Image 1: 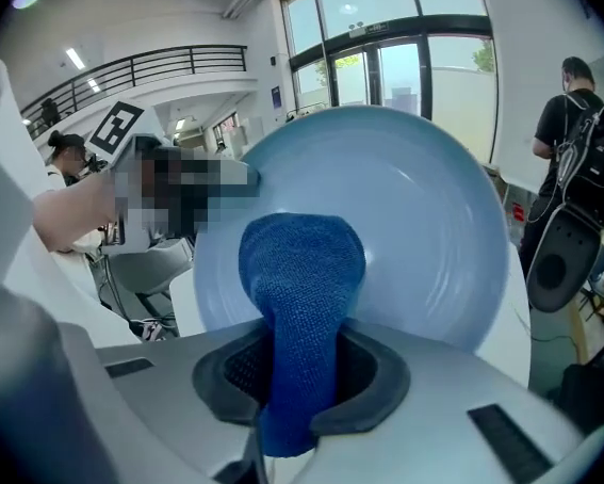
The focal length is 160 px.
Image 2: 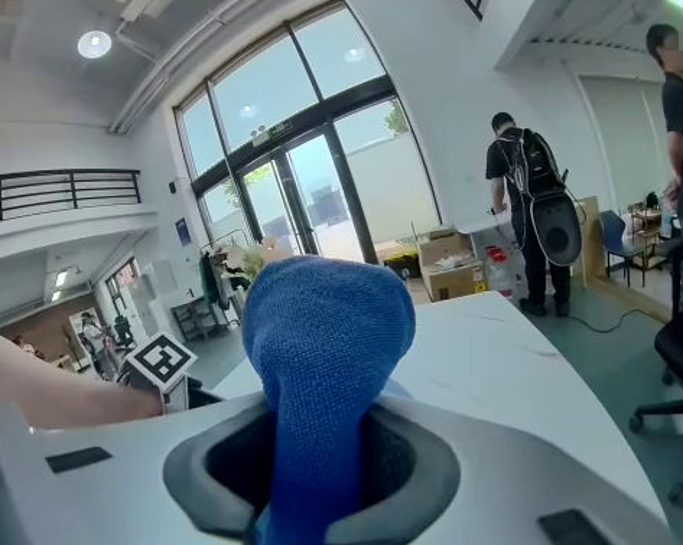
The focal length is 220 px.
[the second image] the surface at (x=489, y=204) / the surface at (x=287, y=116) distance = 9.2 ft
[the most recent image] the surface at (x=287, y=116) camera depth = 8.7 ft
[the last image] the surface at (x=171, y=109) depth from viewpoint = 9.3 ft
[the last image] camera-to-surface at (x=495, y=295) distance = 1.7 ft
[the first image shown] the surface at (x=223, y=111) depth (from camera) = 13.8 ft
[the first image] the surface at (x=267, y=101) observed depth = 9.6 ft
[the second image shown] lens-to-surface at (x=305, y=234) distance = 9.9 ft
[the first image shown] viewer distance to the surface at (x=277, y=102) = 9.2 ft
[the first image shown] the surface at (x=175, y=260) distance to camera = 2.3 ft
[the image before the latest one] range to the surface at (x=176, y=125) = 12.3 ft
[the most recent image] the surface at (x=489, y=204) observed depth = 6.8 ft
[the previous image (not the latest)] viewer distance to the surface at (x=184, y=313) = 0.9 ft
